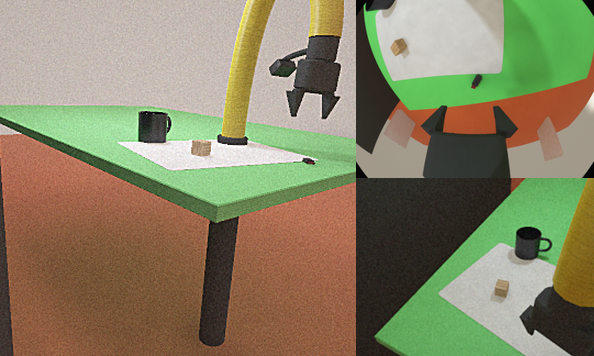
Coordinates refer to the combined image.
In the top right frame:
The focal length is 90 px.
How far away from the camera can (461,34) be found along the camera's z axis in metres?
0.16

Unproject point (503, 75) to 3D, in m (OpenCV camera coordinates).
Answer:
(0.078, -0.037, 0.225)

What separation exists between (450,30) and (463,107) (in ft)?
4.20

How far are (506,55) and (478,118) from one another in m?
1.49

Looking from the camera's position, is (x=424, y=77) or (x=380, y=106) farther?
(x=380, y=106)

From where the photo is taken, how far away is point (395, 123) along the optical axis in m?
1.34

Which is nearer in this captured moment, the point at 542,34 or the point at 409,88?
the point at 542,34

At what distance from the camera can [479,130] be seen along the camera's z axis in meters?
1.86

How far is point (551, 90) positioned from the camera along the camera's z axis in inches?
41.92

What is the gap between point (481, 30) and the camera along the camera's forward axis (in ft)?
0.51

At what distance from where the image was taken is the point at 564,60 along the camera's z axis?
0.548 ft

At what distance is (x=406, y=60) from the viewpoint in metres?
0.20

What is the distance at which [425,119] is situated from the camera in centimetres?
174.4

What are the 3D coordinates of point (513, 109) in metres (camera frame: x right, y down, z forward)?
(0.662, 0.345, 1.348)

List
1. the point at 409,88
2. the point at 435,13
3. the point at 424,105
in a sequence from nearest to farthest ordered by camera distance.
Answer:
the point at 435,13 < the point at 409,88 < the point at 424,105

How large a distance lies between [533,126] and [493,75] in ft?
7.99

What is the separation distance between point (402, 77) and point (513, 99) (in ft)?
4.27
